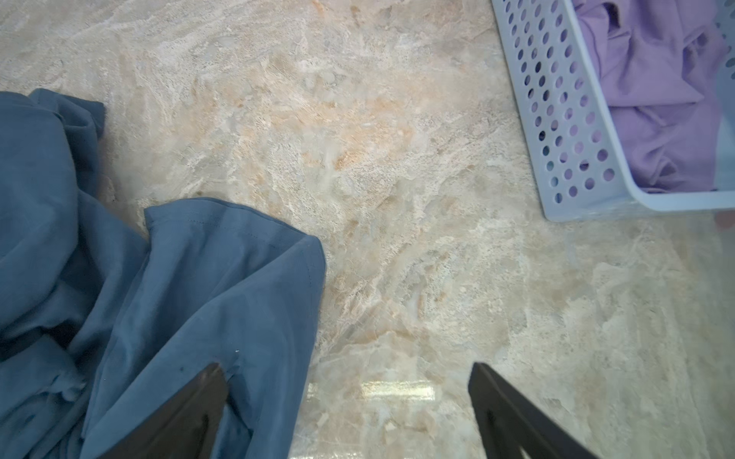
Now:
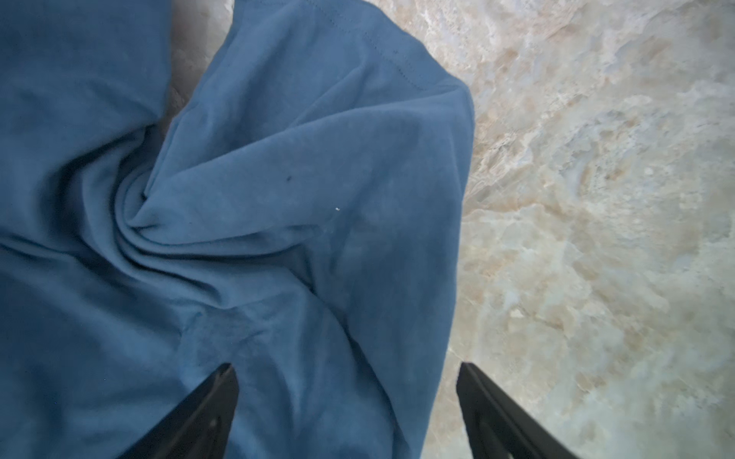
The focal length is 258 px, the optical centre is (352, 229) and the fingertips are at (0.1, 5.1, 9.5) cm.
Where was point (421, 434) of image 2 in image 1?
out of view
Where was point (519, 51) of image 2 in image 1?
[359, 220]
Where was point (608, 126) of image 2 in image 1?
[429, 262]
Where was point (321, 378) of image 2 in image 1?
out of view
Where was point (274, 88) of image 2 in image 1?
[180, 291]
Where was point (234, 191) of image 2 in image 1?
[146, 404]
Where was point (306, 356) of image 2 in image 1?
out of view
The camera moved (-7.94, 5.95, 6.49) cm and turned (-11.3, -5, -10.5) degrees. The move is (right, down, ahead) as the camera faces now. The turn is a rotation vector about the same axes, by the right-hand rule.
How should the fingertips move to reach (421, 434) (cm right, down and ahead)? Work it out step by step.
In image 1: out of view, so can't triangulate
Depth ≈ 14.6 cm
Right of the camera ≈ 3.9 cm
Down from the camera ≈ 10.8 cm
Offset = (right, down, depth) − fingertips = (3.9, 10.8, 14.6) − (0.1, 5.1, 9.5) = (3.8, 5.7, 5.1) cm
Is that point where the fingertips would close? no
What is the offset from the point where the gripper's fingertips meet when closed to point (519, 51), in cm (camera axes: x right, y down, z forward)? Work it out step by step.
In image 1: (359, 220)
Lens distortion: small
With the camera's turn undone = (359, 220) rotated by (11.3, 5, 10.5) degrees = (388, 172)
Parallax in x = 388 − 519 = -131 px
Pixels from centre = 388 − 352 = 36 px
Depth = (focal length × move right − pixels from centre × move ahead) ÷ parallax = (258 × (-7.94) − 36 × 6.49) ÷ (-131) = (-2048.52 − 233.64) ÷ (-131) = -2282.16 ÷ (-131) = 17.4 cm
Right of the camera ≈ 11.3 cm
Down from the camera ≈ -11.2 cm
Offset = (right, down, depth) − fingertips = (11.3, -11.2, 17.4) − (0.1, 5.1, 9.5) = (11.2, -16.3, 7.9) cm
Is that point where the fingertips would close? no
